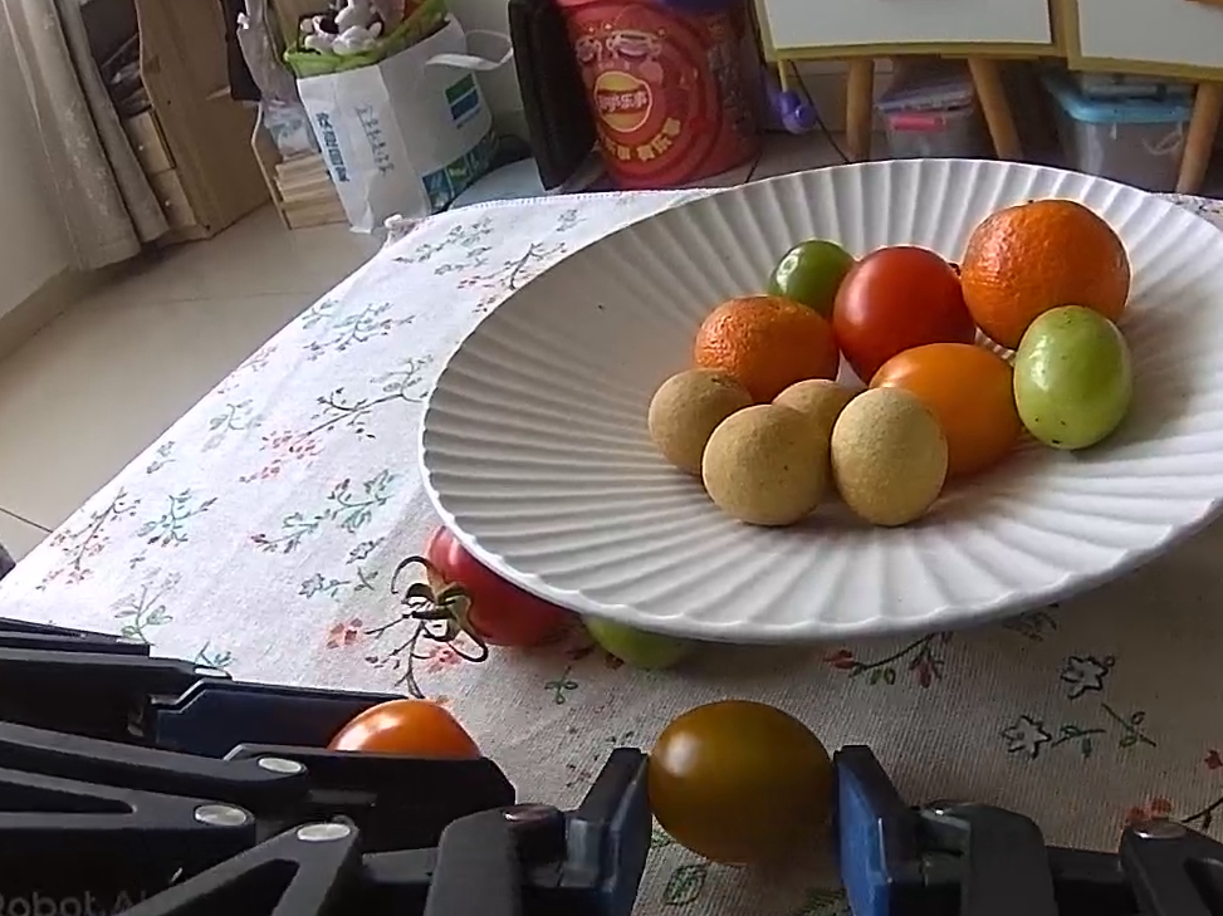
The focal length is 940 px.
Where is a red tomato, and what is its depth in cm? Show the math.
Position in the image: (904, 298)
Edges: (834, 330), (959, 282)
Apparent size = √((959 − 834)² + (330 − 282)²) = 134 px
Real size ≈ 3.4 cm
Depth = focal length × real size ÷ apparent size = 940 × 3.4 ÷ 134 = 23.9 cm
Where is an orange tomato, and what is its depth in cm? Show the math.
Position in the image: (967, 382)
Edges: (917, 347), (1007, 452)
Apparent size = √((1007 − 917)² + (452 − 347)²) = 138 px
Real size ≈ 3.1 cm
Depth = focal length × real size ÷ apparent size = 940 × 3.1 ÷ 138 = 21.1 cm
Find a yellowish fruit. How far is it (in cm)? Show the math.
Position in the image: (889, 451)
Edges: (889, 387), (889, 525)
Apparent size = 525 − 387 = 138 px
Real size ≈ 2.8 cm
Depth = focal length × real size ÷ apparent size = 940 × 2.8 ÷ 138 = 19.1 cm
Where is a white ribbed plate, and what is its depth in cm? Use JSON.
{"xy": [541, 463], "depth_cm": 21.3}
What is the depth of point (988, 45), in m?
0.964
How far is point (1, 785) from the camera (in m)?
0.085
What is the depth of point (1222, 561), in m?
0.190
